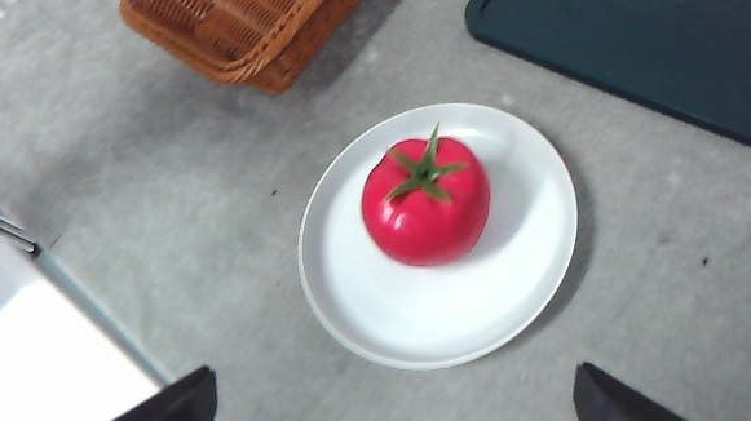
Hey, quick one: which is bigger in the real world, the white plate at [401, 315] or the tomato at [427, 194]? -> The white plate
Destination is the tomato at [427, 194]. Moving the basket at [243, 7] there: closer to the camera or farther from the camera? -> Closer
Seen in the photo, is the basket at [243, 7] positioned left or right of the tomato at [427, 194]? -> Left
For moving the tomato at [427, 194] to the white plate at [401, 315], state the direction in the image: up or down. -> Down
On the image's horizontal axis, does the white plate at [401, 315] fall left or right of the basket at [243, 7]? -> Right
